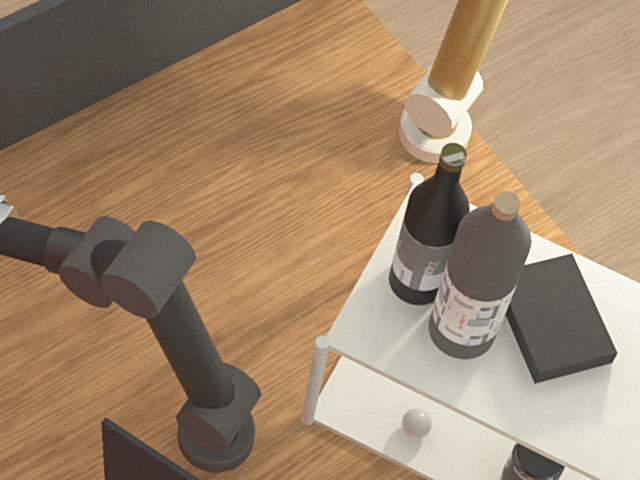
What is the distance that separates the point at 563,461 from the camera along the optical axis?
80.56 inches

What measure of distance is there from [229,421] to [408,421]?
0.266m

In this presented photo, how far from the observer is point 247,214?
246.4 centimetres

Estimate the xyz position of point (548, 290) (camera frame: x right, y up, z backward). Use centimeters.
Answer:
(29.5, -6.5, -213.2)

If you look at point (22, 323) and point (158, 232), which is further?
point (22, 323)

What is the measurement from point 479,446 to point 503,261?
1.553ft

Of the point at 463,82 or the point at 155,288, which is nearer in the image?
the point at 155,288

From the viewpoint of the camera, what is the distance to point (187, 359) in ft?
6.762

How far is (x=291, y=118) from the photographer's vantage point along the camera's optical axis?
2559mm

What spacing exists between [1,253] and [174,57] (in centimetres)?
55.8

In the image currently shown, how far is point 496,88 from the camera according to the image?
337.8 cm

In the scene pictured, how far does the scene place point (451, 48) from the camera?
2.332 metres

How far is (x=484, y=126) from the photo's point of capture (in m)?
3.327

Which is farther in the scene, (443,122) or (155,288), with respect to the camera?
(443,122)

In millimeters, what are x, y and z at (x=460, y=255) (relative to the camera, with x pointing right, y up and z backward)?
(164, -18, -1924)

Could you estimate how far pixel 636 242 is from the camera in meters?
3.219

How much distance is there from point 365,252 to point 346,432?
299 millimetres

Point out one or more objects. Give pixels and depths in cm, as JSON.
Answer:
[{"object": "ball", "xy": [416, 423], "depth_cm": 225.7}, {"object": "bottle", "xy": [429, 230], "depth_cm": 197.9}]
